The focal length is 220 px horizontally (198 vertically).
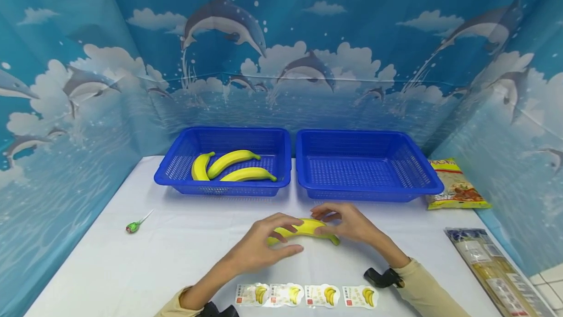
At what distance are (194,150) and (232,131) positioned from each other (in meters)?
0.146

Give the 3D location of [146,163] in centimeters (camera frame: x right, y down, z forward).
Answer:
(-45.7, 1.8, 72.0)

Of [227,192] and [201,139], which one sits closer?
[227,192]

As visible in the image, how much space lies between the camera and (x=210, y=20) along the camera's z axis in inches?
18.04

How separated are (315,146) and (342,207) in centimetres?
30.0

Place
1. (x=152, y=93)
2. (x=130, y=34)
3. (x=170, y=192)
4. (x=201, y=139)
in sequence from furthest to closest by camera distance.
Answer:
1. (x=201, y=139)
2. (x=170, y=192)
3. (x=152, y=93)
4. (x=130, y=34)

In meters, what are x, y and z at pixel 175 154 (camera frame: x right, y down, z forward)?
(-0.311, -0.014, 0.627)

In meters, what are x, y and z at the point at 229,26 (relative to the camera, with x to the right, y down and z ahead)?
(-0.116, -0.326, 0.480)

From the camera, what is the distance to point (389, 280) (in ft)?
1.403

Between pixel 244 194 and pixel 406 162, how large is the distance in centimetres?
49.0

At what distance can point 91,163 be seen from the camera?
527 millimetres

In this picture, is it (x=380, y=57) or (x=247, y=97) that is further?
(x=247, y=97)

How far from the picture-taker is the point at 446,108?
0.629m

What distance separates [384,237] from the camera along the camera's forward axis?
0.443 m

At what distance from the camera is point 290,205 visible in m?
0.609

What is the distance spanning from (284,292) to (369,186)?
15.54 inches

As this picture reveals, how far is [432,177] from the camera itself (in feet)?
1.818

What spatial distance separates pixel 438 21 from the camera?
47.3 centimetres

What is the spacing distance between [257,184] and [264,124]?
0.744 ft

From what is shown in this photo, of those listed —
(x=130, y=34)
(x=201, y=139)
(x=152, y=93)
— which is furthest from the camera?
(x=201, y=139)

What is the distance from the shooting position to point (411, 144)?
25.83 inches

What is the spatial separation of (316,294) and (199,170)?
0.459 m
